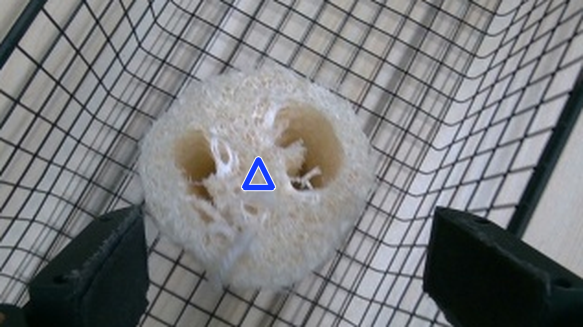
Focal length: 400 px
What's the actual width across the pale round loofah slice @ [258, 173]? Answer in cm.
It's about 5.8 cm across.

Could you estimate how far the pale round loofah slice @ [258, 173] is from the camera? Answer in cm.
10.3 cm or so.

